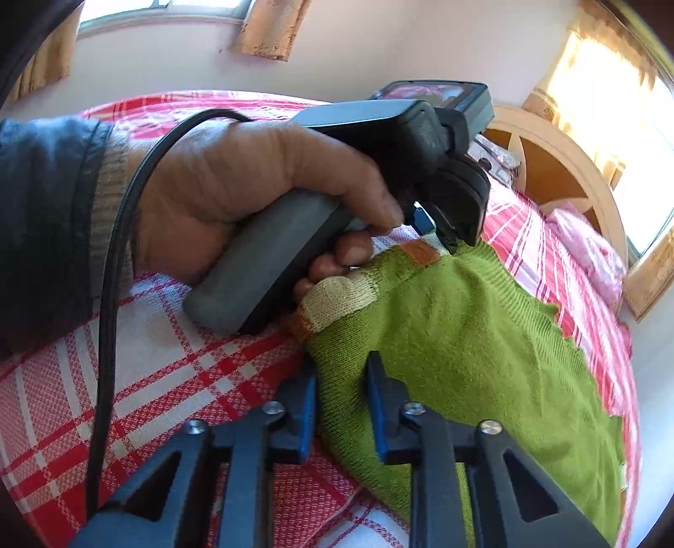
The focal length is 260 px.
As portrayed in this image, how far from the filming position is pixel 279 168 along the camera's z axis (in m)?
0.091

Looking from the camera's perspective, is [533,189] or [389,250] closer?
[389,250]

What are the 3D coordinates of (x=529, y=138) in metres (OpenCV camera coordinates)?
(1.171, -0.937, 1.062)

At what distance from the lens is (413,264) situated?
0.525 feet

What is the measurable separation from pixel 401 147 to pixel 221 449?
0.123 meters

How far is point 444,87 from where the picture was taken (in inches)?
4.94

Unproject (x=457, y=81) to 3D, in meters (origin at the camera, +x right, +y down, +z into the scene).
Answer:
(0.086, -0.151, 0.127)

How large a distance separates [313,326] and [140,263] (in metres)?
0.084

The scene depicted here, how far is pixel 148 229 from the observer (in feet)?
0.265

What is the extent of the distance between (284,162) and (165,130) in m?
0.285

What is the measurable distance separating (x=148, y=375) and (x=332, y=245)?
0.106 metres

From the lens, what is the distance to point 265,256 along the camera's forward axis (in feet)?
0.340

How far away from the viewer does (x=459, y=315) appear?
149 millimetres

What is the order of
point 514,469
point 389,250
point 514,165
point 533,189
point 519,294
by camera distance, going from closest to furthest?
point 514,469, point 389,250, point 519,294, point 514,165, point 533,189

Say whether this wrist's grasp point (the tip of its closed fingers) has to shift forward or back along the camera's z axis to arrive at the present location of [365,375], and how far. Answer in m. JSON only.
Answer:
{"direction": "back", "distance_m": 0.022}

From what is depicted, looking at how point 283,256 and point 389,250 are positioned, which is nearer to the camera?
point 283,256

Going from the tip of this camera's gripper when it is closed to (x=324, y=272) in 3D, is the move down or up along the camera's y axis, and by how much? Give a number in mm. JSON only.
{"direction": "up", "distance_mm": 45}

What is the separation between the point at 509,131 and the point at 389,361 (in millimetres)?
1790

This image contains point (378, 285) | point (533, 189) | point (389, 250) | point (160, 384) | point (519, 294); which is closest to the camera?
point (160, 384)

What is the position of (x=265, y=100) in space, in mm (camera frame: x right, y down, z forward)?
(-166, -428, 451)

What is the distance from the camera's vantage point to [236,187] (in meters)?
0.087

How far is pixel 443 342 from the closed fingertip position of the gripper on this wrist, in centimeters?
5.6

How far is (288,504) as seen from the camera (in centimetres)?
7.4

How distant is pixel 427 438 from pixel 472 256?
198 millimetres

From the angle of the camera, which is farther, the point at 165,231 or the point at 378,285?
the point at 378,285

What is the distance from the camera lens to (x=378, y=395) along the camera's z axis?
8.7cm

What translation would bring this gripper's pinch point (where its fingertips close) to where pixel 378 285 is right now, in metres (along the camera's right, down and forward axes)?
(0.020, -0.039, 0.006)
